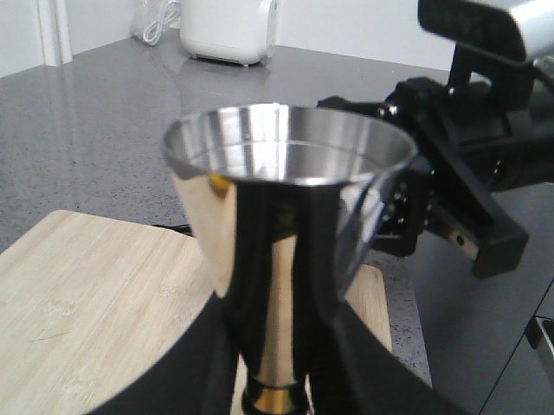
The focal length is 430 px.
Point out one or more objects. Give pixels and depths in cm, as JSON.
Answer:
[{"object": "shiny steel jigger", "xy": [281, 233], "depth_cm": 7.0}]

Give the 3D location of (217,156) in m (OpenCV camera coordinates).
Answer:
(-0.015, -0.009, 0.107)

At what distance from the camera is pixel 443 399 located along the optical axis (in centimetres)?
6.6

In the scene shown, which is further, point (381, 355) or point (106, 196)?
point (106, 196)

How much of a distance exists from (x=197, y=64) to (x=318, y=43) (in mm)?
463

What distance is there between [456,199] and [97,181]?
37.2 cm

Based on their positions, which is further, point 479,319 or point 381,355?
point 479,319

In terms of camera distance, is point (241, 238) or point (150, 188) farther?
point (150, 188)

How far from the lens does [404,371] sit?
0.07 metres

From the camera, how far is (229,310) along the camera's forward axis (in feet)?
0.29

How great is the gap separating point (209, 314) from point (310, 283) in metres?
0.03

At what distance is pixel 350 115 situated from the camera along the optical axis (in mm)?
111

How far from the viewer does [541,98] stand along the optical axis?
23.4 centimetres

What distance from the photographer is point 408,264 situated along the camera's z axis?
1.267ft

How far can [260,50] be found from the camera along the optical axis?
949 mm

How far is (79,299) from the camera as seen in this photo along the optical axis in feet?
0.91

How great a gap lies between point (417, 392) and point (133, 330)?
9.03 inches

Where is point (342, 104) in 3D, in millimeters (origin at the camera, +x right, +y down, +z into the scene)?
(37, -49, 245)
